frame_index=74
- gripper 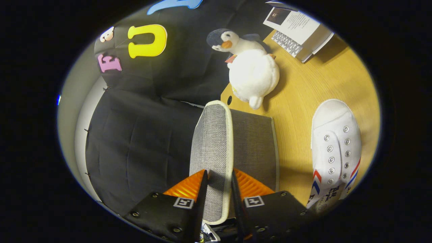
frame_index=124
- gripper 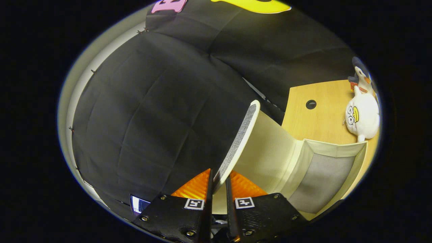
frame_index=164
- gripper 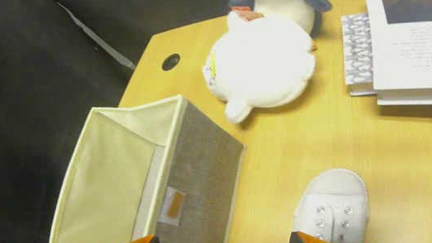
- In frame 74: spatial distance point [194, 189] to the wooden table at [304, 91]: 28.0 cm
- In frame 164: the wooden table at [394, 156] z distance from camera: 29.5 cm
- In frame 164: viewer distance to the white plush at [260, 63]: 36.2 cm
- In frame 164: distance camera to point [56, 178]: 91.3 cm
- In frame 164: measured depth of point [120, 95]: 114.5 cm
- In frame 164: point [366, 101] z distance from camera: 35.6 cm
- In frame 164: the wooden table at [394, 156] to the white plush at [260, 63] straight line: 23.7 cm
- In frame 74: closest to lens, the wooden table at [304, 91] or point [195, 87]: the wooden table at [304, 91]
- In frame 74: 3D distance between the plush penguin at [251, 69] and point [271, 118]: 15.3 cm
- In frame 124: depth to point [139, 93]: 57.6 cm
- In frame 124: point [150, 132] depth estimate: 61.7 cm
